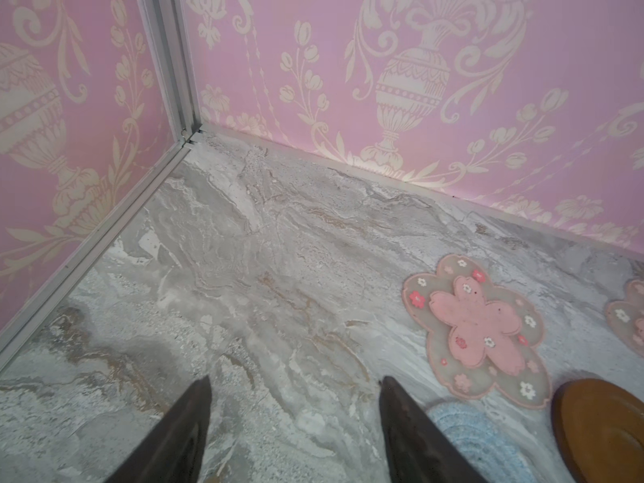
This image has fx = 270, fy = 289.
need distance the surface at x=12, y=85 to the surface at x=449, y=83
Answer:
About 43.8 centimeters
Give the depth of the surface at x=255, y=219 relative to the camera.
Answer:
About 33.0 centimeters
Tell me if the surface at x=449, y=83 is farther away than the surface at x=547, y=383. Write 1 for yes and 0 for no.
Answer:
1
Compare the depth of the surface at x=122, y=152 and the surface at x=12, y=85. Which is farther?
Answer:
The surface at x=122, y=152
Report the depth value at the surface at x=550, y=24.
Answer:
About 28.4 centimeters
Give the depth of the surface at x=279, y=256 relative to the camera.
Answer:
About 30.7 centimeters
